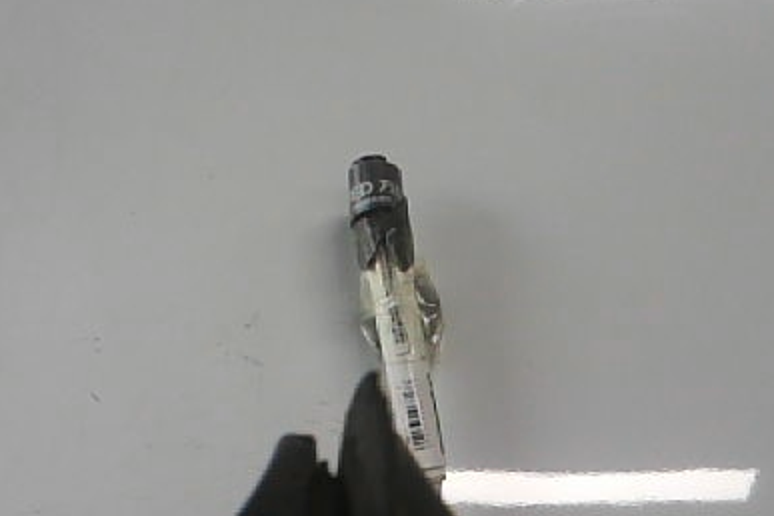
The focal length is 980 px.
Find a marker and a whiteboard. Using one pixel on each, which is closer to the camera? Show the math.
Marker: at (397, 309), depth ≈ 33.8 cm
Whiteboard: at (5, 205), depth ≈ 37.5 cm
Comparison: 33.8 < 37.5
Closer: marker
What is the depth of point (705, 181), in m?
0.38
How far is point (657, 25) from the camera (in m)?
0.39
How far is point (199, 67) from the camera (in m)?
0.39
